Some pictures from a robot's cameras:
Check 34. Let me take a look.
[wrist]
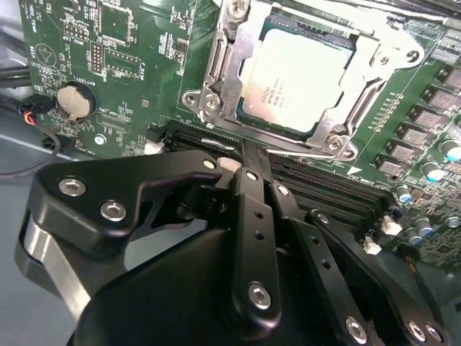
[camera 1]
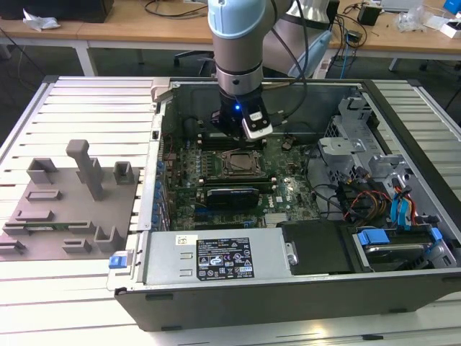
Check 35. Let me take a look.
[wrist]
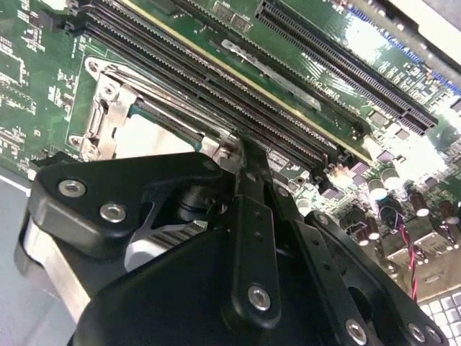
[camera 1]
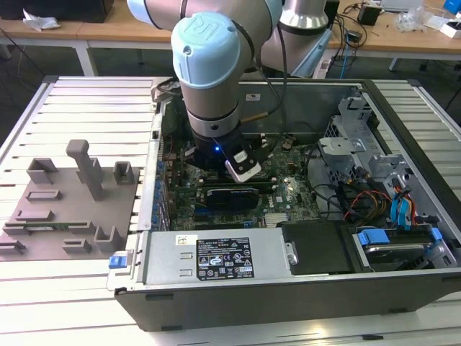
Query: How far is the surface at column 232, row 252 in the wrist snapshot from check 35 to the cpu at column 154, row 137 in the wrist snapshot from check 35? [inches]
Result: 4.0 inches
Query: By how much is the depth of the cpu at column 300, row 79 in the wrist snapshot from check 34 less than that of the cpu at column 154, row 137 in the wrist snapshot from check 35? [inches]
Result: 0.8 inches
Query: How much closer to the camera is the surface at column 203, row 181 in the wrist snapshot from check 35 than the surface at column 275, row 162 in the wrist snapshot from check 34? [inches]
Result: 2.5 inches
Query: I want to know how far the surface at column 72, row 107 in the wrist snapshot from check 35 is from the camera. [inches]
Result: 6.5 inches
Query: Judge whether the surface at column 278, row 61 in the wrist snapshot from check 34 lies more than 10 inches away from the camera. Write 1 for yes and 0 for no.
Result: 0
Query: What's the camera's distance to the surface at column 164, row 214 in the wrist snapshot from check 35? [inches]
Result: 4.1 inches
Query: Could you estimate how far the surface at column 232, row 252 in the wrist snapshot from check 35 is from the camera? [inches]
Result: 2.9 inches
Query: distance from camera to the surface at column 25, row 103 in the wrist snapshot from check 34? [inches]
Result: 6.4 inches
